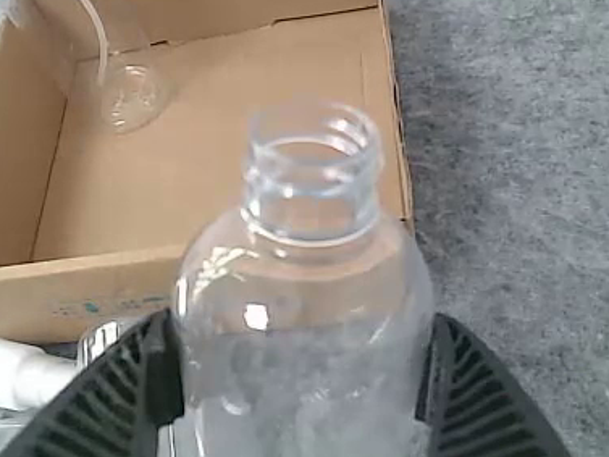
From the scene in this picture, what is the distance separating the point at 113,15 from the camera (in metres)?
0.369

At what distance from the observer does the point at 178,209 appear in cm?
37.7

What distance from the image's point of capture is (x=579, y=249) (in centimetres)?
32.9

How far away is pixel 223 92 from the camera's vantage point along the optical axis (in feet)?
1.360

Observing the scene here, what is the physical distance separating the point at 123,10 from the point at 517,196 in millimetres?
218

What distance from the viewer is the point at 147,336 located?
0.422 ft

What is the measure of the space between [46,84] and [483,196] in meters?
0.253

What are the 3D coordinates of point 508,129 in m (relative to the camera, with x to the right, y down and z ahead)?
(0.104, -0.050, 0.370)

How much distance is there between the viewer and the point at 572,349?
30.6 centimetres

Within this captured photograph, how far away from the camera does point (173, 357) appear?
129 mm

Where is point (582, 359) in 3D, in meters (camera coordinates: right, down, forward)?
(0.115, 0.054, 0.303)

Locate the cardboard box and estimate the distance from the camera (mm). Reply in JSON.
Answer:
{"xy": [49, 283], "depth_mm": 299}

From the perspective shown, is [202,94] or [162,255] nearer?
[162,255]

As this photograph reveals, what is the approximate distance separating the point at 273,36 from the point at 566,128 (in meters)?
0.175

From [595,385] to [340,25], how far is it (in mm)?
240

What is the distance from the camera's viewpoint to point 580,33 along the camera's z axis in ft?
1.289

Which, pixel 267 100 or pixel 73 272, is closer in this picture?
pixel 73 272

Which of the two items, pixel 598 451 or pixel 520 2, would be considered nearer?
pixel 598 451

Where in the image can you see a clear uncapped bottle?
(306, 225)
